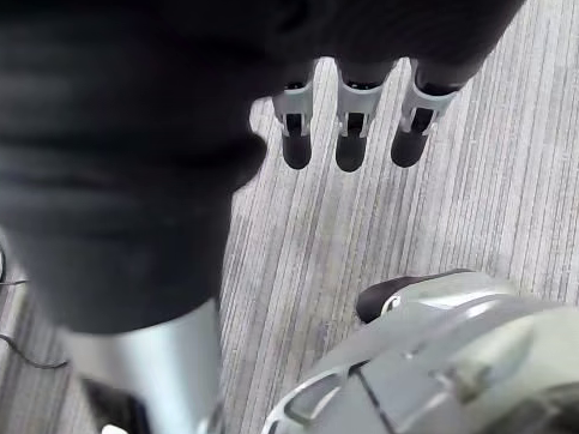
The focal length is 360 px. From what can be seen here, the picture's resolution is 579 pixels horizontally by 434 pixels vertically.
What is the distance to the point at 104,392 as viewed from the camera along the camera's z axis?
0.075 meters

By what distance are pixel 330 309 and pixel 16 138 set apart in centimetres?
54.5

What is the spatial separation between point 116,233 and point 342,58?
0.057 m

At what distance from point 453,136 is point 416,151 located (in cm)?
44.1

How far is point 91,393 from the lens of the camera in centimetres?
7.6

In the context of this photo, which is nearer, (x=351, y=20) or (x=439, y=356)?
(x=351, y=20)

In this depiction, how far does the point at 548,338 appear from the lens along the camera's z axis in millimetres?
137

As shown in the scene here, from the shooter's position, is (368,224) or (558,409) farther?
(368,224)

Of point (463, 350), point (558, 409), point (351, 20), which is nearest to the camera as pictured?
point (351, 20)

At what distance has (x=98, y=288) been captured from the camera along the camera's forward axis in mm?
66

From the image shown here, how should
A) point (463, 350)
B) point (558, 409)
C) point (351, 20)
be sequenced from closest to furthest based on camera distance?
point (351, 20)
point (558, 409)
point (463, 350)

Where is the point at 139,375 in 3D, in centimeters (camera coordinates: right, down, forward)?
(-3.1, 3.3, 7.4)

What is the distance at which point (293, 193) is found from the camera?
23.96 inches

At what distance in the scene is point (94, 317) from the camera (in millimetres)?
69

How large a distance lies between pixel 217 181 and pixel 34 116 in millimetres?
27

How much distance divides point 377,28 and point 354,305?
525 millimetres

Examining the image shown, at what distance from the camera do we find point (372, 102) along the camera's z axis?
148 millimetres

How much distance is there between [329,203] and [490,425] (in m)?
0.494

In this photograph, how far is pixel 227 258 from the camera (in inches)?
24.16

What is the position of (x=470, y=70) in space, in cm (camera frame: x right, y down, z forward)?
(4.6, -3.7, 9.4)

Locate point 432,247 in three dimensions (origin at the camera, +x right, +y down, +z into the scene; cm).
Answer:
(21.7, 4.7, 55.1)

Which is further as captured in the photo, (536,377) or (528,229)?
(528,229)

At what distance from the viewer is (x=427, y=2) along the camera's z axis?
0.218 feet
